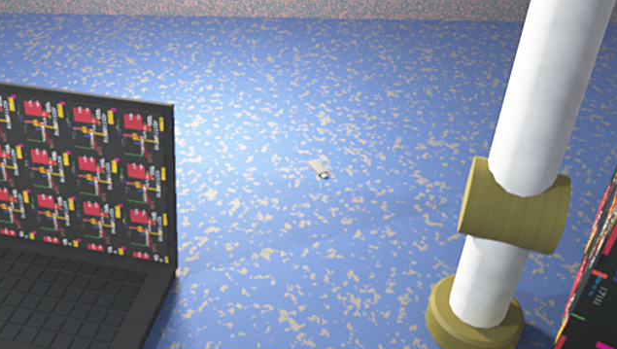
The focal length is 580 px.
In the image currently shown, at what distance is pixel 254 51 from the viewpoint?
3.610 ft

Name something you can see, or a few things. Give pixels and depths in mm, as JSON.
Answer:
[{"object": "laptop", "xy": [25, 237], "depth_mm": 658}]

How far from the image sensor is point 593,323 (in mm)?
540

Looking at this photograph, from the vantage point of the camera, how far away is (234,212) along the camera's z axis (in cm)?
73.9

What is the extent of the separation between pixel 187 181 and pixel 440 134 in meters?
0.40

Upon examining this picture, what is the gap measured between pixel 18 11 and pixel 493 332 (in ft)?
3.74

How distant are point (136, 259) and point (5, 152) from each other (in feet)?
0.60

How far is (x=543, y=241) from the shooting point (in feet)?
1.58

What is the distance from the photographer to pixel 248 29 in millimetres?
1176

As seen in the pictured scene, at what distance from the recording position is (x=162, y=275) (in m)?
0.64

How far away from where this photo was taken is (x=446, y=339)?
22.85 inches

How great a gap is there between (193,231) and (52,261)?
165 millimetres

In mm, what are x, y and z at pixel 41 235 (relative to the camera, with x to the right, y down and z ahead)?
(-309, 71, 652)

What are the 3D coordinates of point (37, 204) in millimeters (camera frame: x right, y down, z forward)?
(-305, 34, 633)

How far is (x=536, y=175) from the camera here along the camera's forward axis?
468 mm
